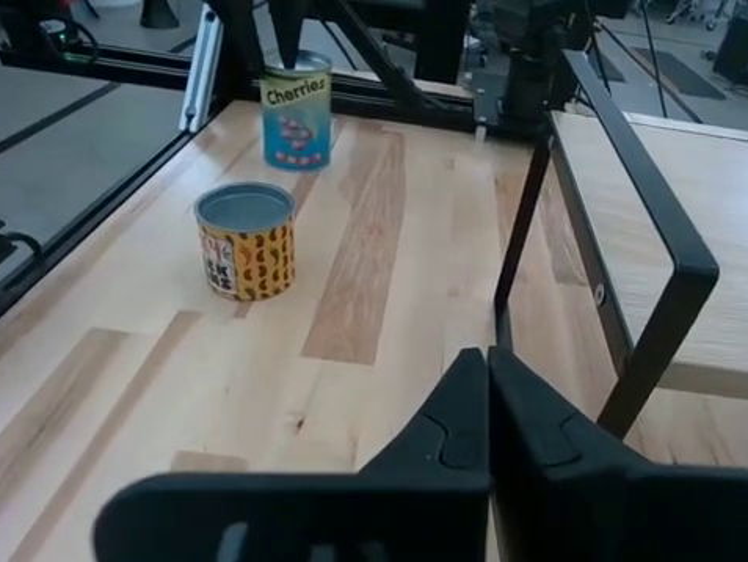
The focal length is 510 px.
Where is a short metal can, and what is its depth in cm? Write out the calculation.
Position in the image: (245, 209)
Edge pixels: (244, 182), (244, 300)
Apparent size = 300 - 182 = 118 px
Actual size ~ 8.7 cm
Distance = focal length * actual size / apparent size = 510 * 8.7 / 118 = 37.6 cm
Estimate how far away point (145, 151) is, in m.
0.535
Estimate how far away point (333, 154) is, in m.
0.553
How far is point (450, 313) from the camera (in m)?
0.377
